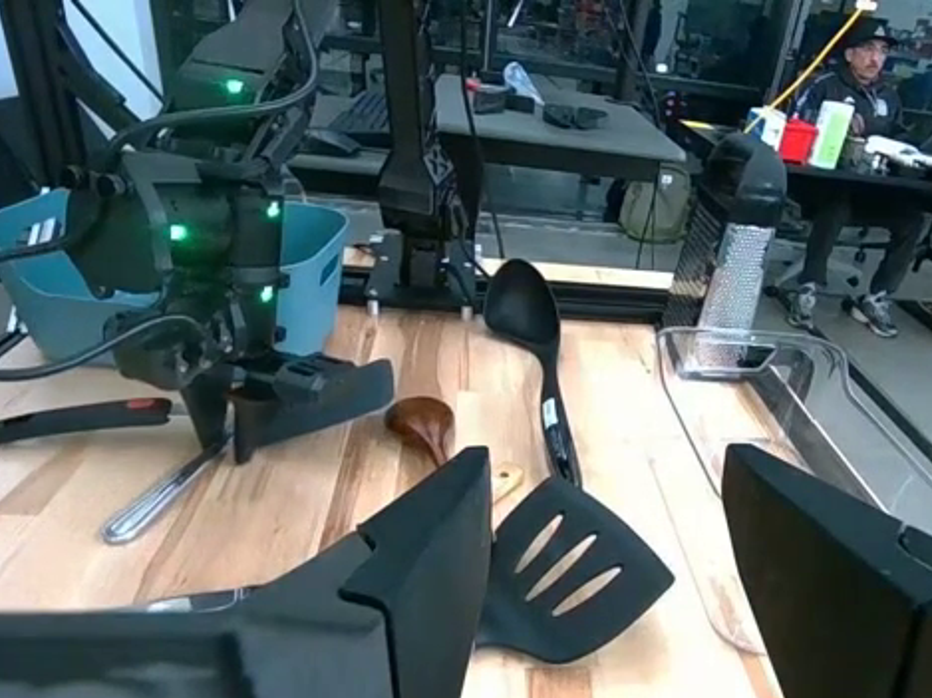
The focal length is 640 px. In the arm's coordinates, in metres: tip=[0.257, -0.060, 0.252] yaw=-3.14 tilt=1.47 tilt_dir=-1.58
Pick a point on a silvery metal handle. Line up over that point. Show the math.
Silvery metal handle: pixel (132, 520)
Spot straight below the gripper: below the picture
Gap right in the picture ≈ -0.269 m
Gap up in the picture ≈ 0.244 m
Picture right, in the arm's axes = (cos(yaw), sin(yaw)) = (cos(-3.14), sin(-3.14)) = (-1.000, -0.002)
Picture up, in the arm's axes = (-sin(yaw), cos(yaw)) = (0.002, -1.000)
Move = gap right × picture right + gap up × picture up = -0.269 × (-1.000, -0.002) + 0.244 × (0.002, -1.000) = (0.269, -0.243) m
New position = tip + move = (0.257, -0.060) + (0.269, -0.243) = (0.526, -0.303) m
Distance to move = √(0.269² + (-0.243)²) = 0.363 m
Lined up before moving (within 0.02 m)? 0.363 ≥ 0.02, so no
